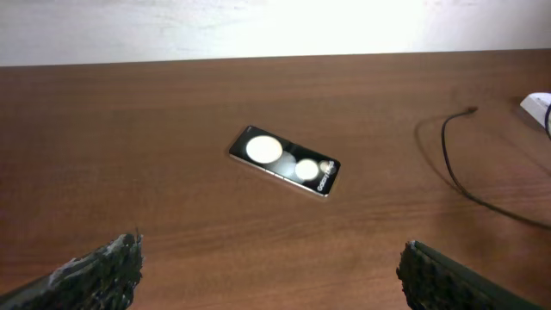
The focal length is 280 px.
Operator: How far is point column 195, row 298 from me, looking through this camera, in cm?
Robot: 30.9 cm
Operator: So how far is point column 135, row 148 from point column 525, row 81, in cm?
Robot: 83.6 cm
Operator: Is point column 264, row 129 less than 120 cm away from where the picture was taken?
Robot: Yes
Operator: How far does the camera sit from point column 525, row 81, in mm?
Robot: 638 mm
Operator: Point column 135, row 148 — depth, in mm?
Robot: 438 mm
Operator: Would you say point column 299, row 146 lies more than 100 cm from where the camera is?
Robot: No
